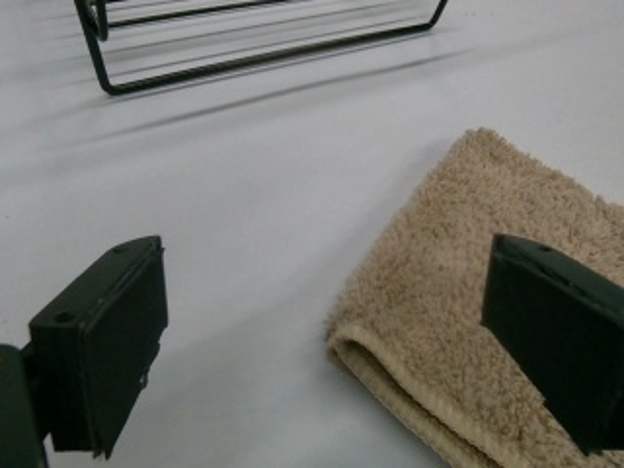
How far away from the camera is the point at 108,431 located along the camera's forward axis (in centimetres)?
6.4

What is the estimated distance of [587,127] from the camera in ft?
0.780

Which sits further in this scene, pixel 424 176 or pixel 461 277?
pixel 424 176

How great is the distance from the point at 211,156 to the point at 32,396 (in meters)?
0.134

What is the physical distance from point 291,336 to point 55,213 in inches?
3.84

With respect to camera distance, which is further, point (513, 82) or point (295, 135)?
point (513, 82)

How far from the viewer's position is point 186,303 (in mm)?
140

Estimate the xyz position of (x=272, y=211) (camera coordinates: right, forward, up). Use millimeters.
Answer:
(-16, 168, 9)

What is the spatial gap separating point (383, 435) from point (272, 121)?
0.452ft

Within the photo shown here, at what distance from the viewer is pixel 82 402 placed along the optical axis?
6.0 cm

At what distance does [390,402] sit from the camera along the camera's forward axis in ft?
0.398

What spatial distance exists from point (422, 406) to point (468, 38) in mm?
242

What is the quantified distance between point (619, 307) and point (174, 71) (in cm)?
20.0

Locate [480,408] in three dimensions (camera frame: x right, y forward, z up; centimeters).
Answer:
(4.3, 11.0, -4.4)

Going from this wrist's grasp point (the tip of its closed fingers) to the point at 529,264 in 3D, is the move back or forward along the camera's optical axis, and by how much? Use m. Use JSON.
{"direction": "back", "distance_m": 0.028}

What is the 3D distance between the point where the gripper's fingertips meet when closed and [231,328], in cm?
4.4

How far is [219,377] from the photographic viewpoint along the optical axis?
12.9cm

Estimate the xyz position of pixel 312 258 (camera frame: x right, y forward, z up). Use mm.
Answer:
(0, 159, -9)

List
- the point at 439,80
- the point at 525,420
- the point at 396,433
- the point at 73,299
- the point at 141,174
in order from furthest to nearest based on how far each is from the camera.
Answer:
the point at 439,80 → the point at 141,174 → the point at 396,433 → the point at 525,420 → the point at 73,299

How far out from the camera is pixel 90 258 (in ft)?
0.466

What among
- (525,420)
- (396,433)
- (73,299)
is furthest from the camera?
(396,433)

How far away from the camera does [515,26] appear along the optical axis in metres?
0.290

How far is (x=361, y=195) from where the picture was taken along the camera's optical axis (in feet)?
0.594

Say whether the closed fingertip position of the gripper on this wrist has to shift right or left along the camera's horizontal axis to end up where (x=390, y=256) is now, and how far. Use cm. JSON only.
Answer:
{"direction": "right", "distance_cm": 2.5}

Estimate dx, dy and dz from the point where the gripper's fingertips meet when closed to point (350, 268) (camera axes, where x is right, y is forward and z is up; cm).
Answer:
(1.3, 4.6, -0.5)

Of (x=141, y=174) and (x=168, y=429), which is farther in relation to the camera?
(x=141, y=174)

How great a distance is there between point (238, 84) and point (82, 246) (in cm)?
11.0
